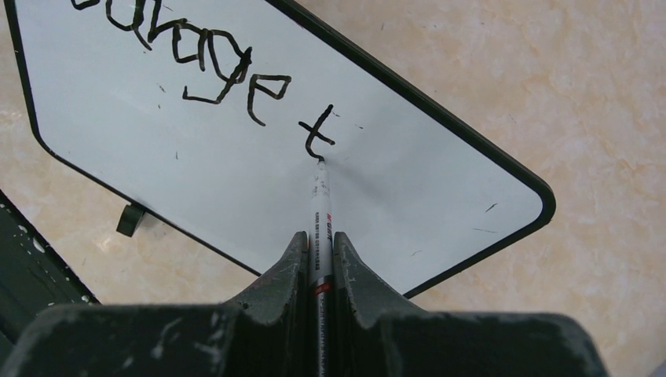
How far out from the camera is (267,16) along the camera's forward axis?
14.3cm

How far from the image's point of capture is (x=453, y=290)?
361 mm

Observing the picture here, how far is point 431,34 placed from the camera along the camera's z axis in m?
0.344

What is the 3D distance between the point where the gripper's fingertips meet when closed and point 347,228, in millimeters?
72

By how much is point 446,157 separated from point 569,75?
1.050 feet

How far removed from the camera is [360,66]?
146 millimetres

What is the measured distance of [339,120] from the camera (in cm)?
16.7

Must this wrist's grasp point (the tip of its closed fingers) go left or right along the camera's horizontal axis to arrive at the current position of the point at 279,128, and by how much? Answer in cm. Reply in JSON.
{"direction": "left", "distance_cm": 2.5}

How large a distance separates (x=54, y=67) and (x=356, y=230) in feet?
0.681

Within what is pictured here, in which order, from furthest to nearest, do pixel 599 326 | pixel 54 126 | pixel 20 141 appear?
pixel 599 326
pixel 20 141
pixel 54 126

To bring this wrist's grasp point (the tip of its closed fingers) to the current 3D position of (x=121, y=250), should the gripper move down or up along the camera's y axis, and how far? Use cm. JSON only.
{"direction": "down", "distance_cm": 3.3}

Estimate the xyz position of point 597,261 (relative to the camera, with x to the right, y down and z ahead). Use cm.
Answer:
(31.1, 8.4, 39.5)

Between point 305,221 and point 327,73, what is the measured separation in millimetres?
107

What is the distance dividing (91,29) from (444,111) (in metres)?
0.182

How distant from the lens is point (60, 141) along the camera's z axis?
0.821ft

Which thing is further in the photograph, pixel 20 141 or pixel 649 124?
pixel 649 124

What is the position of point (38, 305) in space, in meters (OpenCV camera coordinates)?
(-0.250, 0.097, 0.284)

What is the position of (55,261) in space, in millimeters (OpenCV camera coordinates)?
(-238, 60, 286)

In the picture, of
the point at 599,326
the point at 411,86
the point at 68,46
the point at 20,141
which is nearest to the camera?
the point at 411,86

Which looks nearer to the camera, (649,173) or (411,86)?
(411,86)

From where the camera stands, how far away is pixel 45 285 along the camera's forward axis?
28.5cm

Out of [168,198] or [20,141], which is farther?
[20,141]

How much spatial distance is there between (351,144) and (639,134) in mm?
422

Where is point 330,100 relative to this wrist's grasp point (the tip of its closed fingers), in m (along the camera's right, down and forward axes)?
(0.002, -0.063, 0.012)

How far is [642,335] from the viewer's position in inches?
16.21

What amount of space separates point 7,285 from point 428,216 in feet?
1.123

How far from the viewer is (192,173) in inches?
8.98
